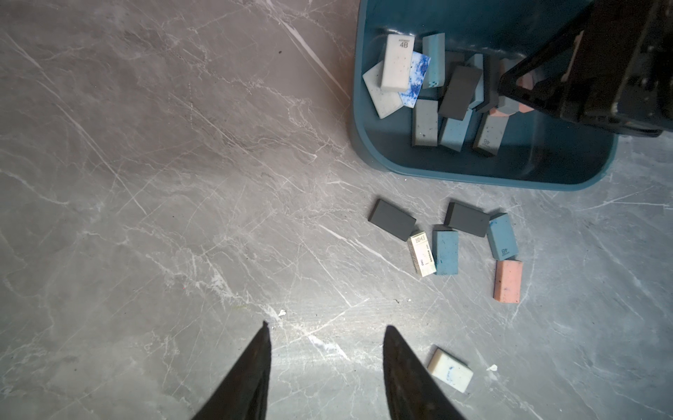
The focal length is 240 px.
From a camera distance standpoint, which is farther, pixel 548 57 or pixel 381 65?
pixel 381 65

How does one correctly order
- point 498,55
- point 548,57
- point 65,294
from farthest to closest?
point 498,55 > point 65,294 > point 548,57

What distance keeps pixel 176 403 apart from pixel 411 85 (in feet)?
1.21

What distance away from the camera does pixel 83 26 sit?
8.40 inches

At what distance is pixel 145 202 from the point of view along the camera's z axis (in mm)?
221

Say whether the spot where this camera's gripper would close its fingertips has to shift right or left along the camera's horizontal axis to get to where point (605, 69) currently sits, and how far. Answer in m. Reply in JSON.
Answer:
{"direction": "right", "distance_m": 0.162}

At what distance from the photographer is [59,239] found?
212 mm

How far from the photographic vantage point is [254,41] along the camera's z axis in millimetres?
233

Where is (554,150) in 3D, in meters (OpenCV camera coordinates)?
(0.244, -0.056, 0.254)

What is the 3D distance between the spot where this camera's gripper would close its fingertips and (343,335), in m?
0.17

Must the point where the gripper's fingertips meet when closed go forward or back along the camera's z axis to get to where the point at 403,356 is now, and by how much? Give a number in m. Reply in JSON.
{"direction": "back", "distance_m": 0.019}

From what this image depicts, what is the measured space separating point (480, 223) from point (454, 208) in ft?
0.11

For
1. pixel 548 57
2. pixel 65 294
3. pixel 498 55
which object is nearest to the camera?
pixel 548 57

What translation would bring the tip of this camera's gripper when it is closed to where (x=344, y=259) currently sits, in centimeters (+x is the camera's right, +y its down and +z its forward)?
(1.5, 0.2, 15.1)

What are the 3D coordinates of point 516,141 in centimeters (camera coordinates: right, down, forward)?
(21.2, -6.9, 26.6)

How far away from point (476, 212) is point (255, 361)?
0.26 metres

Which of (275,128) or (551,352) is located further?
(551,352)

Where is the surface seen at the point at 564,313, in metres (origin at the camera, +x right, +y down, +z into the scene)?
(0.281, 0.120, 0.281)

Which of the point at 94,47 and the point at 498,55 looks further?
the point at 498,55

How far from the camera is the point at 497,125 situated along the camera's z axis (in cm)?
25.2

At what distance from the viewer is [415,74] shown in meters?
0.23

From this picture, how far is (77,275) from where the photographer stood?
0.21 meters

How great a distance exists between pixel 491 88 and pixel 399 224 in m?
0.15

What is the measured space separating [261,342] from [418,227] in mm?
212

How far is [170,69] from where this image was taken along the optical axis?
22.3cm

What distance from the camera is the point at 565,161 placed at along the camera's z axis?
0.24 m

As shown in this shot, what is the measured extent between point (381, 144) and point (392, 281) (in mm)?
136
